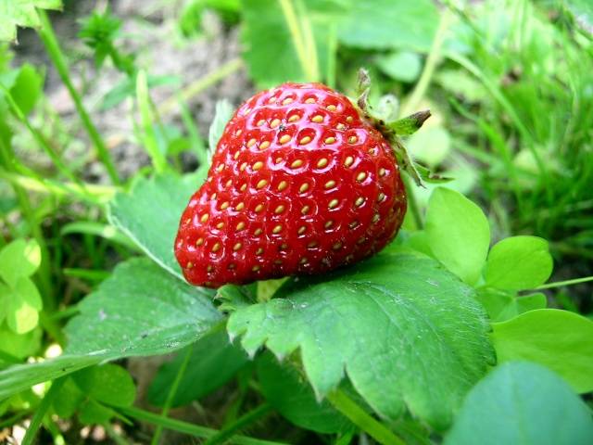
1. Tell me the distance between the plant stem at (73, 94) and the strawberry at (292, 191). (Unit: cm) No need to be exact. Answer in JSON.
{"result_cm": 6}
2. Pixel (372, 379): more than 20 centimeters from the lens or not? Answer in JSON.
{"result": false}
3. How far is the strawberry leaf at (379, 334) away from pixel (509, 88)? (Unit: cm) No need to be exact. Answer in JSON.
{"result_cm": 11}
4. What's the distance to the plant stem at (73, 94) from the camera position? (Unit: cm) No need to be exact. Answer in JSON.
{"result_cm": 17}
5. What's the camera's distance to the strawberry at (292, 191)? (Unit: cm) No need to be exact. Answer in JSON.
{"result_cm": 13}
